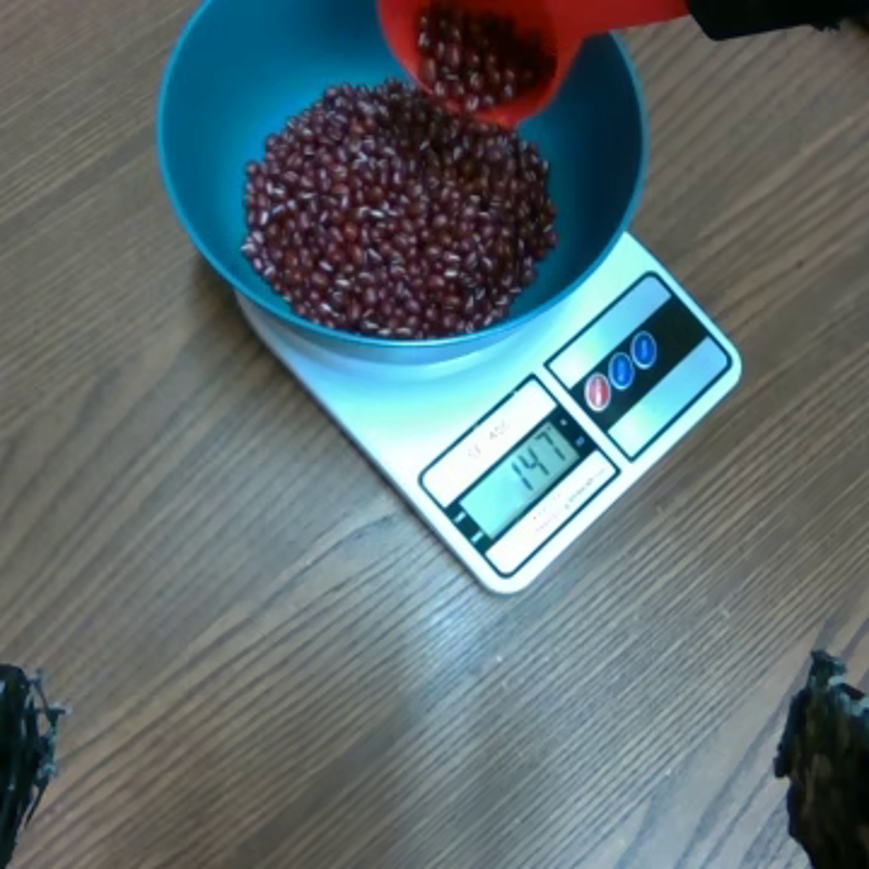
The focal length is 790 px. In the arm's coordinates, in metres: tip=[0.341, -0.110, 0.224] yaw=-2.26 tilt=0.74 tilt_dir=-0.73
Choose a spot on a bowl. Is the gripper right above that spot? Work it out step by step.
Bowl: pixel (261, 51)
Going straight down, the gripper lands at: (398, 678)
Error right in the picture ≈ -0.057 m
Error up in the picture ≈ 0.233 m
Picture right, in the arm's axes = (cos(yaw), sin(yaw)) = (cos(-2.26), sin(-2.26)) = (-0.636, -0.772)
Picture up, in the arm's axes = (-sin(yaw), cos(yaw)) = (0.772, -0.636)
Move = error right × picture right + error up × picture up = -0.057 × (-0.636, -0.772) + 0.233 × (0.772, -0.636) = (0.216, -0.104) m
Target = tip + move = (0.341, -0.110) + (0.216, -0.104) = (0.557, -0.214) m
Length of the move = √(0.216² + (-0.104)²) = 0.240 m
Lined up (within 0.02 m)? 0.240 ≥ 0.02, so no
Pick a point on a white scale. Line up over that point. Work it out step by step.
White scale: pixel (512, 433)
Going straight down, the gripper lands at: (398, 678)
Error right in the picture ≈ 0.045 m
Error up in the picture ≈ 0.098 m
Picture right, in the arm's axes = (cos(yaw), sin(yaw)) = (cos(-2.26), sin(-2.26)) = (-0.636, -0.772)
Picture up, in the arm's axes = (-sin(yaw), cos(yaw)) = (0.772, -0.636)
Move = error right × picture right + error up × picture up = 0.045 × (-0.636, -0.772) + 0.098 × (0.772, -0.636) = (0.047, -0.097) m
Target = tip + move = (0.341, -0.110) + (0.047, -0.097) = (0.388, -0.207) m
Length of the move = √(0.047² + (-0.097)²) = 0.108 m
Lined up before the move (within 0.02 m)? 0.108 ≥ 0.02, so no
